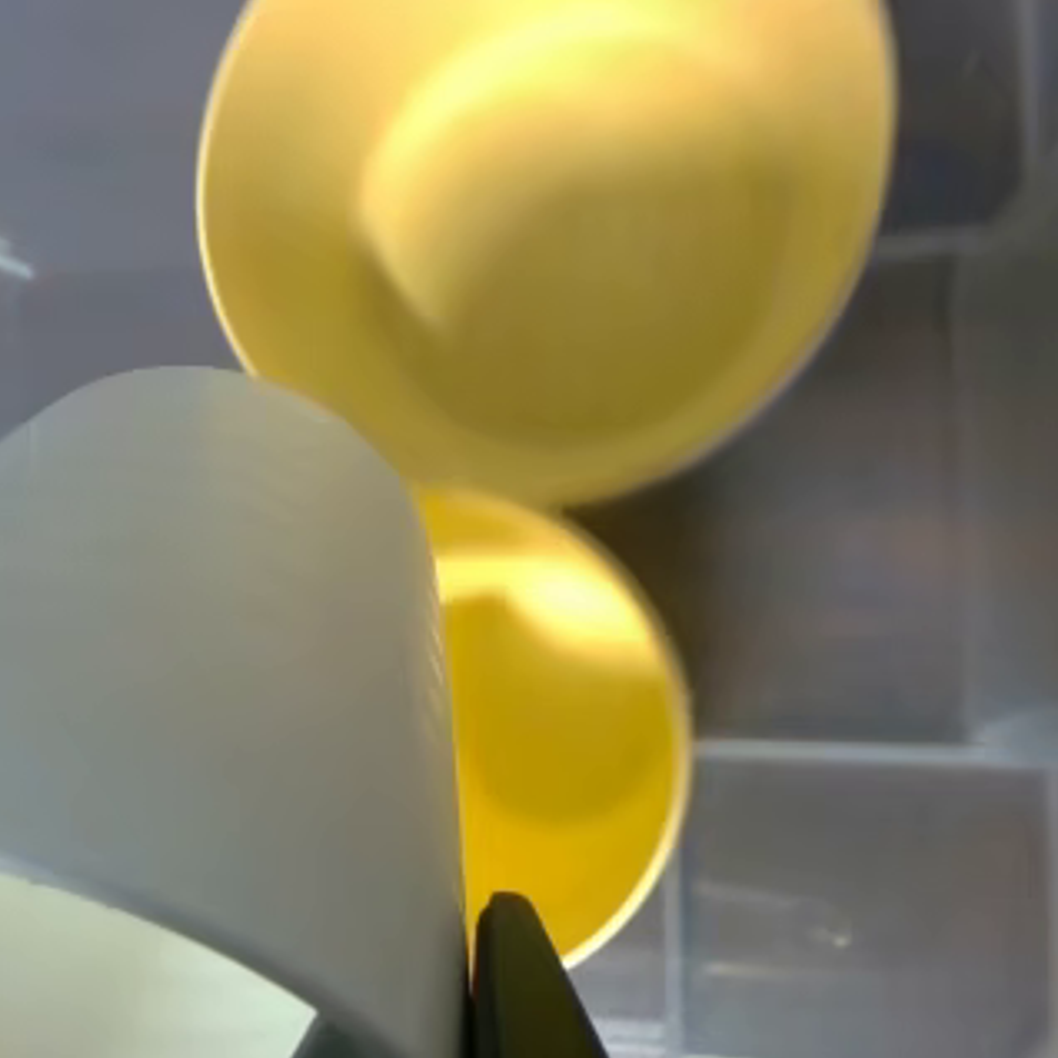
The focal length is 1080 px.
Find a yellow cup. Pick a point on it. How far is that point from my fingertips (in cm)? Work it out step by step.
Where the fingertips would meet: pixel (440, 987), depth ≈ 9.5 cm
Yellow cup: pixel (543, 184), depth ≈ 22.8 cm
Ahead = object depth - fingertip depth = 22.8 - 9.5 = 13.3 cm
Right of the fingertips ≈ 2.2 cm
Down from the fingertips ≈ -12.1 cm
Straight-line distance = sqrt(ahead^2 + right^2 + down^2) = sqrt(13.3^2 + 2.2^2 + (-12.1)^2) = 18.1 cm
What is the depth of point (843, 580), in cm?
22.4
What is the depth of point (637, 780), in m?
0.224
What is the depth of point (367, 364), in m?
0.219
